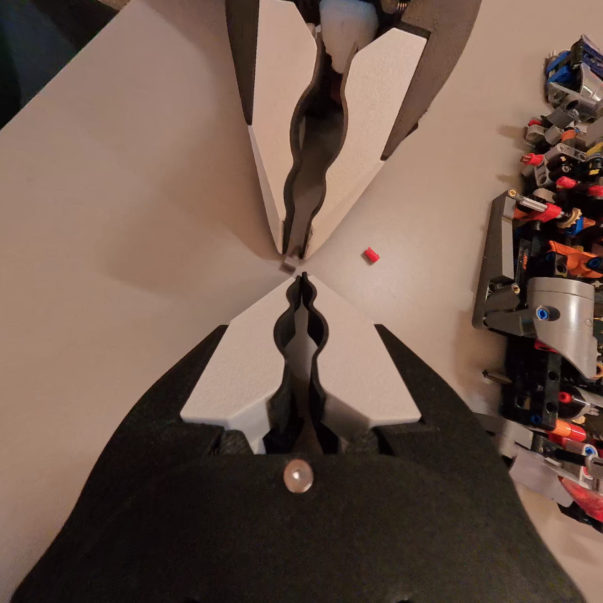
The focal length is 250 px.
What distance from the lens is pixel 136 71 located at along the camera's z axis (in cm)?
17.4

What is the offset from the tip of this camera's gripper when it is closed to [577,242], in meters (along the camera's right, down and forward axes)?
(0.194, -0.027, 0.026)

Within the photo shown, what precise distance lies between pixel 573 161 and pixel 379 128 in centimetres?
16.1

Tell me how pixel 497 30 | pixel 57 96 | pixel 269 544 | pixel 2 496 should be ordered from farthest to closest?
pixel 497 30 → pixel 57 96 → pixel 2 496 → pixel 269 544

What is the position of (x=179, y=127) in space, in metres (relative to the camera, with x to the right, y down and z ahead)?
(-0.081, -0.117, 0.169)

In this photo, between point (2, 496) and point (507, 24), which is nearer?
point (2, 496)

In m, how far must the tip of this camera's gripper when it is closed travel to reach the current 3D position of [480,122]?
0.200

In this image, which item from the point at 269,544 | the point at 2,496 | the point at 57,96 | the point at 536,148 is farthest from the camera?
the point at 536,148

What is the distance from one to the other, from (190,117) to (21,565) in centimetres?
25.3

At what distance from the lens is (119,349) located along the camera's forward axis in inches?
5.33

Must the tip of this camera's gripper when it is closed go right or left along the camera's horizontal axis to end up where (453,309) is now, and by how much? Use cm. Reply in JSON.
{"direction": "right", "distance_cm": 9.8}

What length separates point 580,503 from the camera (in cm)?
9.8

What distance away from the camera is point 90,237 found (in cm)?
14.6

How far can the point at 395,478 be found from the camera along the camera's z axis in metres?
0.049

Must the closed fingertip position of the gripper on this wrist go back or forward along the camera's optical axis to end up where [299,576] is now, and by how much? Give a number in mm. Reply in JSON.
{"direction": "back", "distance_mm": 114}

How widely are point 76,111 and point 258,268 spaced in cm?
15.6

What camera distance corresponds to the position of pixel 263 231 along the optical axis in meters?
0.161

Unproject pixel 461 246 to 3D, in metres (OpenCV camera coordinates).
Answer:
(0.111, -0.039, 0.176)

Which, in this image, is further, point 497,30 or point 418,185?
point 497,30

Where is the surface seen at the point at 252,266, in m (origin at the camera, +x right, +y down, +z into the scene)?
(-0.030, -0.021, 0.155)

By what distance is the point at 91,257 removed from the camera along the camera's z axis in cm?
14.4

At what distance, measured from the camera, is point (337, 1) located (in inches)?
4.04

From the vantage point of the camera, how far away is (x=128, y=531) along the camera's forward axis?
0.139 feet

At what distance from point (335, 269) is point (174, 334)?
102mm

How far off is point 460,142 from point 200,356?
240 mm

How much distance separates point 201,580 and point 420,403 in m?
0.057

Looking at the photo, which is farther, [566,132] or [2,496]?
[566,132]
